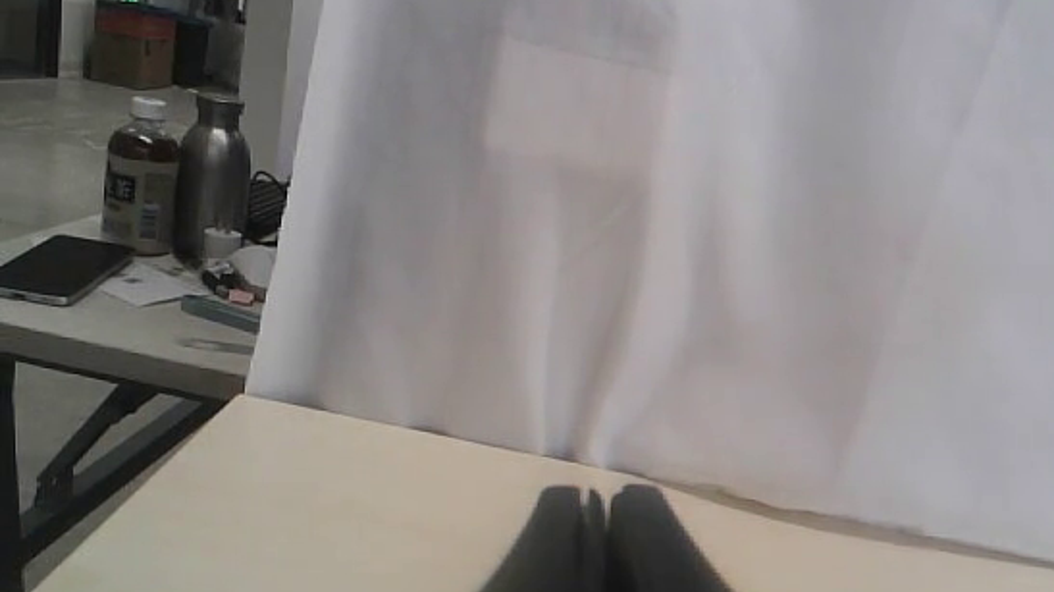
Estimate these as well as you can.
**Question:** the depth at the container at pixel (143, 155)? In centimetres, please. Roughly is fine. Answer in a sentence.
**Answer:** Along the camera's viewing axis, the container at pixel (143, 155) is 102 cm out.

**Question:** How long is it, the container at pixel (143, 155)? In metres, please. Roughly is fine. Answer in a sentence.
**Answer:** The length of the container at pixel (143, 155) is about 0.16 m.

